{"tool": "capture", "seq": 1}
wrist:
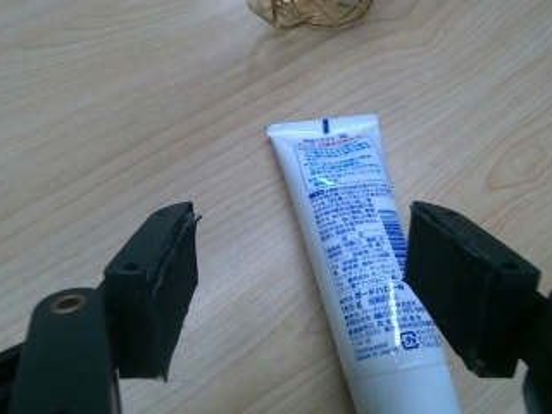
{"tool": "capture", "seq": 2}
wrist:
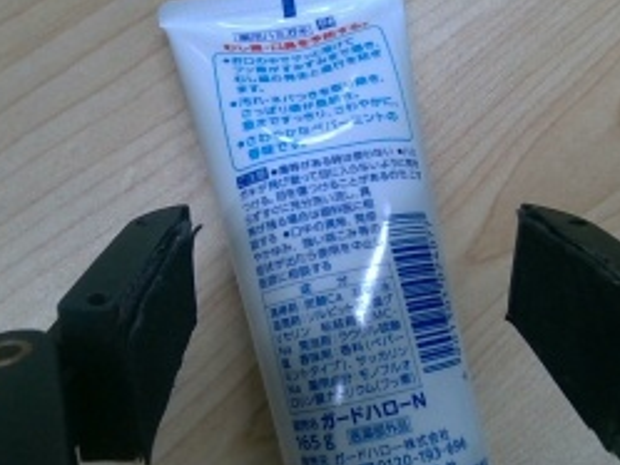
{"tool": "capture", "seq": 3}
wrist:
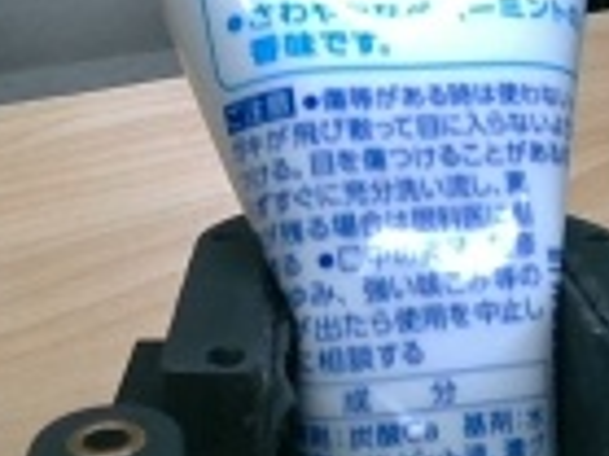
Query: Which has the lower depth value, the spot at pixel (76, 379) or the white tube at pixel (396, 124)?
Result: The white tube at pixel (396, 124)
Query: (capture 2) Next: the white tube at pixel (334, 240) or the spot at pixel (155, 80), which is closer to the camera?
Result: The white tube at pixel (334, 240)
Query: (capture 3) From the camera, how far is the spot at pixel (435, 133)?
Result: Roughly 87 millimetres
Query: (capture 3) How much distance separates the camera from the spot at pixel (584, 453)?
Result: Roughly 83 millimetres
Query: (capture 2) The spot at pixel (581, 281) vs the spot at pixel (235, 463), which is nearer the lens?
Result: The spot at pixel (581, 281)
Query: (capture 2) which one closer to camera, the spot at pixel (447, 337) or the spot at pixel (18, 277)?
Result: The spot at pixel (447, 337)
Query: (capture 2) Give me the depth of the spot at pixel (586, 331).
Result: Roughly 81 millimetres
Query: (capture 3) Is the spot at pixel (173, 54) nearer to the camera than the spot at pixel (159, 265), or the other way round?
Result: The spot at pixel (159, 265)
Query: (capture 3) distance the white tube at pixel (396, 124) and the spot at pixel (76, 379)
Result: Roughly 194 millimetres
